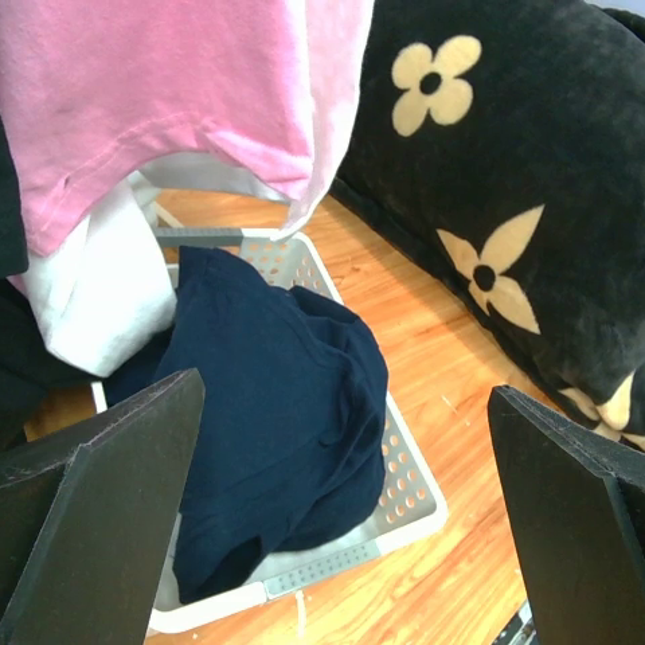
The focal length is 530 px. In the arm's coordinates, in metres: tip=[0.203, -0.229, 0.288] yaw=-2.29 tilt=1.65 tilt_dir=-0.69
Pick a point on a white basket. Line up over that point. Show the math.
White basket: pixel (411, 511)
Spot straight below the gripper: (211, 599)
Error right in the image ≈ 0.138 m
Error up in the image ≈ 0.089 m
Image right, in the arm's axes = (cos(yaw), sin(yaw)) = (cos(-2.29), sin(-2.29)) = (-0.659, -0.752)
Image up, in the arm's axes = (-sin(yaw), cos(yaw)) = (0.752, -0.659)
Move = error right · image right + error up · image up = 0.138 · (-0.659, -0.752) + 0.089 · (0.752, -0.659) = (-0.024, -0.162) m
Target = tip + move = (0.203, -0.229) + (-0.024, -0.162) = (0.179, -0.391) m
Length of the move = √((-0.024)² + (-0.162)²) = 0.164 m
Lined up before moving (within 0.02 m)? 0.164 ≥ 0.02, so no
